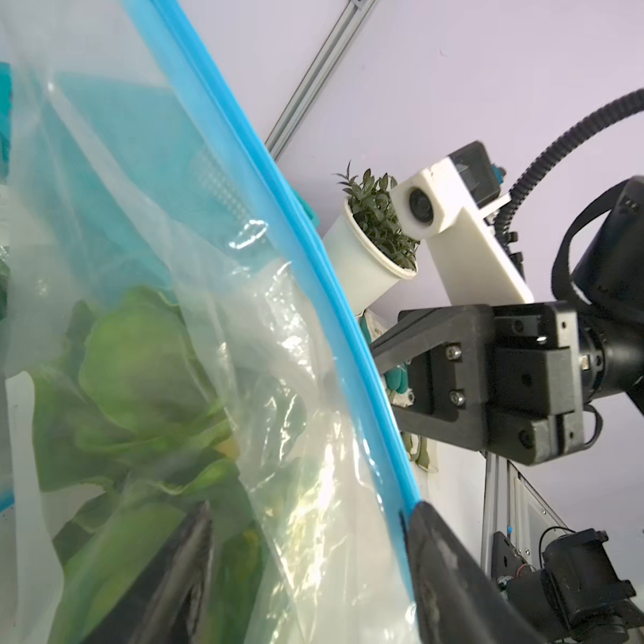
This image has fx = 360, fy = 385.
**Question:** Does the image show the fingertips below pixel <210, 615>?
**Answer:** No.

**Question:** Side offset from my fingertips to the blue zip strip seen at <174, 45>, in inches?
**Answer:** 1.3 in to the left or so.

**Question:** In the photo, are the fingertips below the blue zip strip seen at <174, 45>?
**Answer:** Yes.

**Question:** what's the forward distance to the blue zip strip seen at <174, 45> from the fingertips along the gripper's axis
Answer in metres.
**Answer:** Something like 0.036 m.

